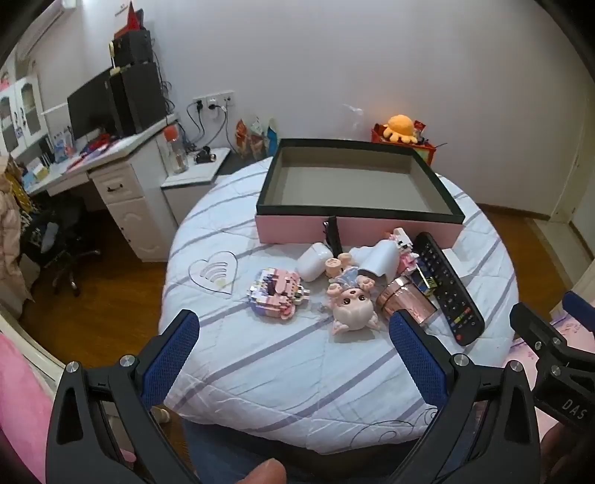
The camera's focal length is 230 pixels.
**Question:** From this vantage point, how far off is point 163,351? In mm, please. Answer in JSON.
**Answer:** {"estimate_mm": 72}

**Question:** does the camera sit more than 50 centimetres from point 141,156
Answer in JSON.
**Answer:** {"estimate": true}

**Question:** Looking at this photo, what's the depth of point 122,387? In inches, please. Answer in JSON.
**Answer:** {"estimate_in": 1.9}

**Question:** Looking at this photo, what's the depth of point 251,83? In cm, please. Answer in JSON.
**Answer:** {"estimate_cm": 99.3}

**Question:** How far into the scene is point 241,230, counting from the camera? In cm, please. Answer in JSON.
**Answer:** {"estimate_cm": 32.3}

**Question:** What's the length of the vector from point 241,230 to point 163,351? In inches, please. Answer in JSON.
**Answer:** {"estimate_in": 10.2}

